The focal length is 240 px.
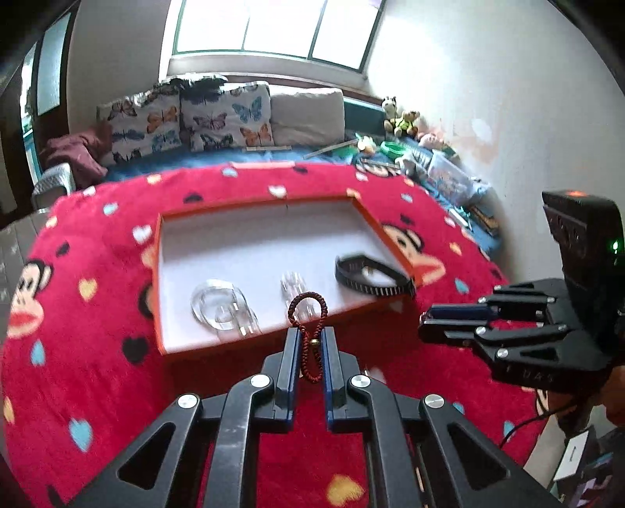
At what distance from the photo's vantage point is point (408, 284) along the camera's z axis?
243 millimetres

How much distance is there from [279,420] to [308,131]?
5.778 ft

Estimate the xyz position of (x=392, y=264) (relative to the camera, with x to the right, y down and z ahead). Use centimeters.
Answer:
(11.1, -1.0, 32.4)

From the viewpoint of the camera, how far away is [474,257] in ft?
1.361

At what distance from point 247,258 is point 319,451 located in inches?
8.71

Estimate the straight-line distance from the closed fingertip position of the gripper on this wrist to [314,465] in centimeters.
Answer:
12.6

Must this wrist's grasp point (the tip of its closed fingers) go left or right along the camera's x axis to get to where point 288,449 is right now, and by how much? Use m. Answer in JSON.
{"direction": "left", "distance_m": 0.020}

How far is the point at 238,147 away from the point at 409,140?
1.350 meters

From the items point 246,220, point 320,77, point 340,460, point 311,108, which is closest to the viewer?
point 340,460

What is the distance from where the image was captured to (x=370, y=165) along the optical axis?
0.589 metres

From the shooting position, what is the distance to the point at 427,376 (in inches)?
8.86

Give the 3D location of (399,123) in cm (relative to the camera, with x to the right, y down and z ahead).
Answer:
(74.4, -127.8, 169.2)

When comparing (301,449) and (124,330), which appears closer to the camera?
(301,449)

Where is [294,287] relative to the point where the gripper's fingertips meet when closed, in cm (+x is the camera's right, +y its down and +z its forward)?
(-2.0, -1.8, 13.5)

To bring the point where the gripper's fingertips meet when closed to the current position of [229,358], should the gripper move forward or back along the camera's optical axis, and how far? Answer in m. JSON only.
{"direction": "forward", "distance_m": 0.070}

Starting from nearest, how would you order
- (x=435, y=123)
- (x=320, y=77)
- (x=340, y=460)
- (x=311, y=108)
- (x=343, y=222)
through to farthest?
1. (x=340, y=460)
2. (x=343, y=222)
3. (x=311, y=108)
4. (x=435, y=123)
5. (x=320, y=77)

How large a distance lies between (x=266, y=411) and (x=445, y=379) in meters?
0.241

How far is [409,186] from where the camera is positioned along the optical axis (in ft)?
1.846

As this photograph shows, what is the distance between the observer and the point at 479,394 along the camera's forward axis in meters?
0.215

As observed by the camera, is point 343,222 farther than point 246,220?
Yes

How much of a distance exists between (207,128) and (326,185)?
1.214m

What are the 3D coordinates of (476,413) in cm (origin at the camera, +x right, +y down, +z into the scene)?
(19.4, 16.8, 19.8)

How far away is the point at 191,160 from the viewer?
1078 mm

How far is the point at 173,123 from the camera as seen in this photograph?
1.097 meters

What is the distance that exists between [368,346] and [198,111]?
158.5cm

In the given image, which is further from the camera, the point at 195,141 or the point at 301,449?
the point at 195,141

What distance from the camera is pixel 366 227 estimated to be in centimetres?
36.1
